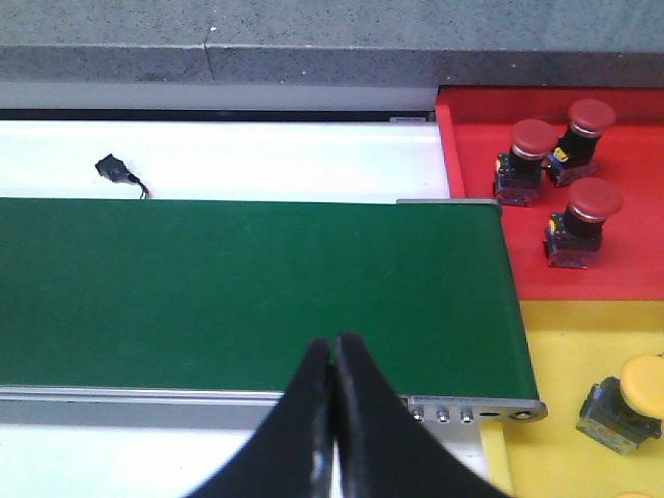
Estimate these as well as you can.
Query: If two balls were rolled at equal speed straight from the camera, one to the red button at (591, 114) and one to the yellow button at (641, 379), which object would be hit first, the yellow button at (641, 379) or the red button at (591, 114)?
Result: The yellow button
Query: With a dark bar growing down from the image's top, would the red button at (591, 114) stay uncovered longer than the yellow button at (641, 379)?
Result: No
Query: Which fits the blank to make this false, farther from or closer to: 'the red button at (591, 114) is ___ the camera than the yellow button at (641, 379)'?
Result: Closer to
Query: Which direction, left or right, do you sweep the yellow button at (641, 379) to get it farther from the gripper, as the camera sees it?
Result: Right
